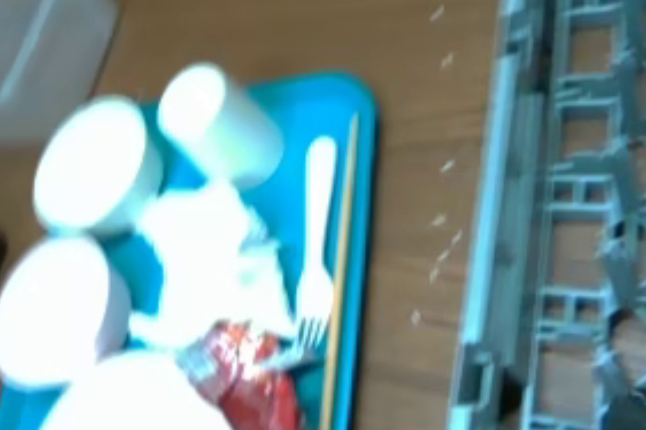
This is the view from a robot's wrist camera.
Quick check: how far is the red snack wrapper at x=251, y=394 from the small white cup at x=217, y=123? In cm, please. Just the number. 18.5
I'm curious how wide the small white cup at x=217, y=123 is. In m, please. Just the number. 0.062
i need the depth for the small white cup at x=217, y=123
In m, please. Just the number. 0.529
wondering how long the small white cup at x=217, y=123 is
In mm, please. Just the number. 103
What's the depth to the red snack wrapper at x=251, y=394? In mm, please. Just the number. 465
